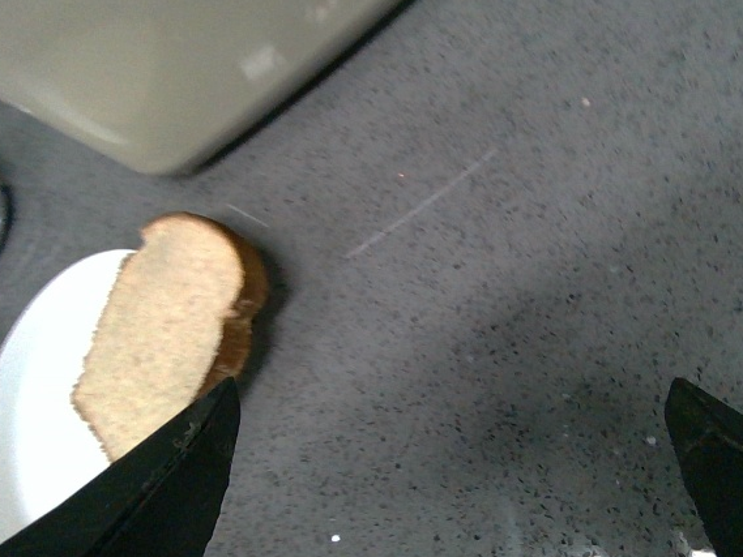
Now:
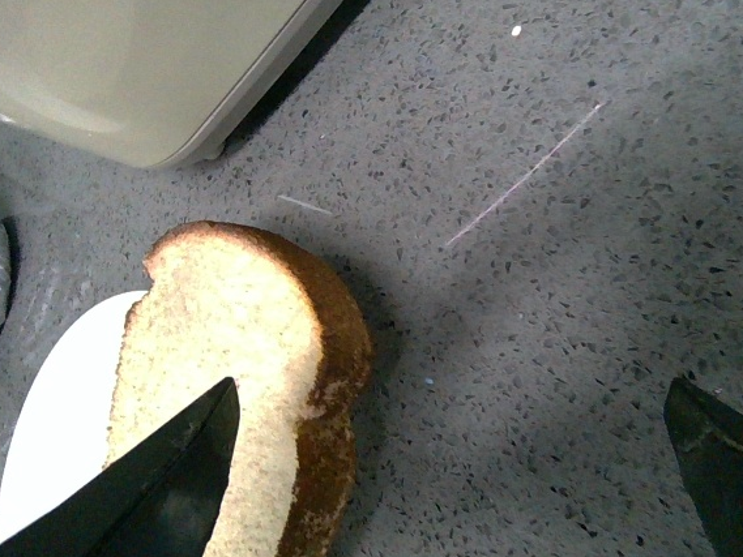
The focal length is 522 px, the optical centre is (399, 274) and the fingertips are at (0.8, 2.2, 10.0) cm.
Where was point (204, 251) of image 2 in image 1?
[181, 228]
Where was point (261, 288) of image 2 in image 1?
[213, 252]
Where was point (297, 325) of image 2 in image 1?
[230, 271]
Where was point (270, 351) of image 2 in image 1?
[213, 284]
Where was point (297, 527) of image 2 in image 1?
[214, 370]
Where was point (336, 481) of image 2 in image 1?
[238, 352]
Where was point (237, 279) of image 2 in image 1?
[199, 246]
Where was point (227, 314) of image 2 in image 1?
[189, 264]
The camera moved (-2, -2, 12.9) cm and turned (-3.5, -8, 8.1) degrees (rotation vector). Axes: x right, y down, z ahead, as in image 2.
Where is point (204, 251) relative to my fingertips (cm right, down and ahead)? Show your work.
In image 1: (181, 228)
Lens distortion: small
Without the rotation = (181, 228) rotated by (3.5, 8, -8.1) degrees = (255, 224)
Disparity in x = 255 - 204 = 51 px
Pixels from centre = 255 - 399 = -144 px
Depth = (focal length × move right - pixels from centre × move ahead) / disparity = (522 × (-2) - (-144) × 12.9) / 51 = (-1044 - (-1857.6)) / 51 = 813.6 / 51 = 16.0 cm
Right of the camera = (x - centre x) × depth / focal length = (204 - 399) × 16.0 / 522 = -6.0 cm
Down from the camera = (y - centre y) × depth / focal length = (251 - 274) × 16.0 / 522 = -0.7 cm
Offset = (right, down, depth) - fingertips = (-6.0, -0.7, 16.0) - (0.8, 2.2, 10.0) = (-6.8, -2.9, 6.0) cm
Between the fingers? no
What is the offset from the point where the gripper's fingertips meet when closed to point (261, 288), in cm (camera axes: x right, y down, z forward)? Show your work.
In image 1: (213, 252)
Lens distortion: small
Without the rotation = (213, 252) rotated by (3.5, 8, -8.1) degrees = (288, 242)
Disparity in y = 242 - 288 = -46 px
Pixels from centre = 242 - 274 = -32 px
Depth = (focal length × move down - pixels from centre × move ahead) / disparity = (522 × (-2) - (-32) × 12.9) / (-46) = (-1044 - (-412.8)) / (-46) = -631.2 / (-46) = 13.7 cm
Right of the camera = (x - centre x) × depth / focal length = (261 - 399) × 13.7 / 522 = -3.6 cm
Down from the camera = (y - centre y) × depth / focal length = (288 - 274) × 13.7 / 522 = 0.4 cm
Offset = (right, down, depth) - fingertips = (-3.6, 0.4, 13.7) - (0.8, 2.2, 10.0) = (-4.4, -1.8, 3.7) cm
Between the fingers? no
